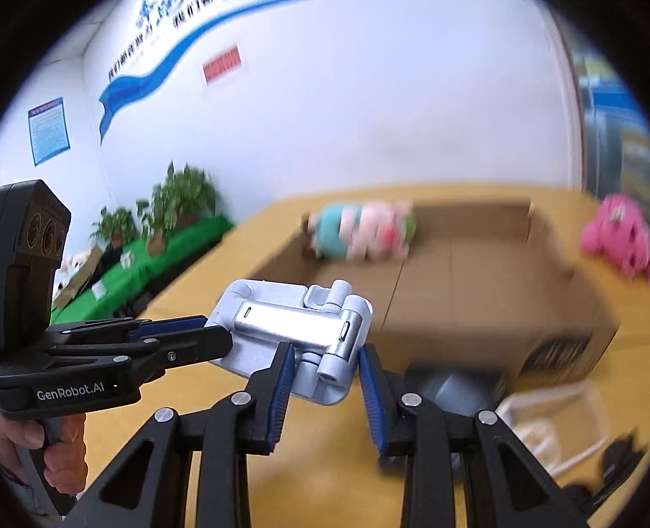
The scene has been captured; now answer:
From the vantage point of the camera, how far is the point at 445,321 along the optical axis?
297mm

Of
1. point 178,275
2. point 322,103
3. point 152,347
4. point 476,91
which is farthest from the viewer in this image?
point 178,275

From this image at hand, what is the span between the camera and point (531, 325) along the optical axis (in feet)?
0.795

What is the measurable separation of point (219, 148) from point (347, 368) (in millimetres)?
1314

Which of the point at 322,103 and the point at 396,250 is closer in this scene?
the point at 396,250

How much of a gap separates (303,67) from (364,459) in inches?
45.38

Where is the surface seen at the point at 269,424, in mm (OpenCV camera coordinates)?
(-16, 45, 62)

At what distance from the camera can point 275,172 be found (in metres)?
1.110

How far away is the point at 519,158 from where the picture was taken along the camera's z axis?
70.7cm

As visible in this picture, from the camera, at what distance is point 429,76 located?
2.254ft

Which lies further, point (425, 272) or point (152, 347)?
point (425, 272)

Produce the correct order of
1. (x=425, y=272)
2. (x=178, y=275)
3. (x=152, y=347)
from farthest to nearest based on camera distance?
(x=178, y=275) → (x=425, y=272) → (x=152, y=347)

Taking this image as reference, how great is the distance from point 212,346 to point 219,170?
1.296 meters

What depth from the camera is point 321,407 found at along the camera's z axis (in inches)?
9.58

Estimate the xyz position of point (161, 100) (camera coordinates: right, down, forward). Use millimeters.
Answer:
(-948, -977, 1060)

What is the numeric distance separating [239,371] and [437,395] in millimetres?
157

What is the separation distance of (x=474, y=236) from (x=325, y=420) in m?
0.426

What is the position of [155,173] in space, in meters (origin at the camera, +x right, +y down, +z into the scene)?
(-1.105, -0.611, 1.357)

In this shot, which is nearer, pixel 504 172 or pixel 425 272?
pixel 425 272

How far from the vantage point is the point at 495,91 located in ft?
2.025

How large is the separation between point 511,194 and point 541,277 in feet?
1.650

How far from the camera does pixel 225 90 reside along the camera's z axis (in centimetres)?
95.1

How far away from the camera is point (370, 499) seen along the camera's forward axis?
144 millimetres
